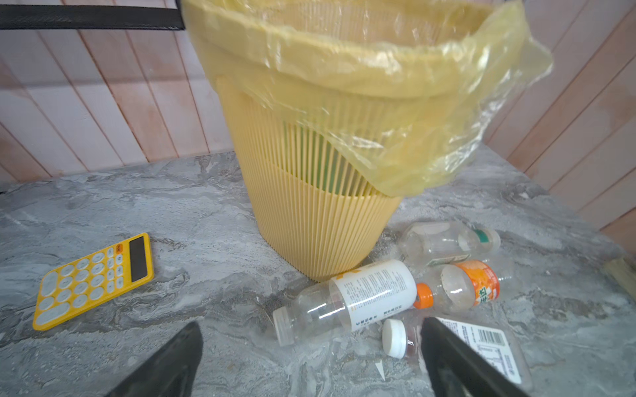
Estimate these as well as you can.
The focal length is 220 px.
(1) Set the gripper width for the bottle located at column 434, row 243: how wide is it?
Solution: around 63 millimetres
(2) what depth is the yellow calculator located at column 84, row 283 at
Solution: around 310 millimetres
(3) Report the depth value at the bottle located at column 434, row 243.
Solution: around 328 millimetres
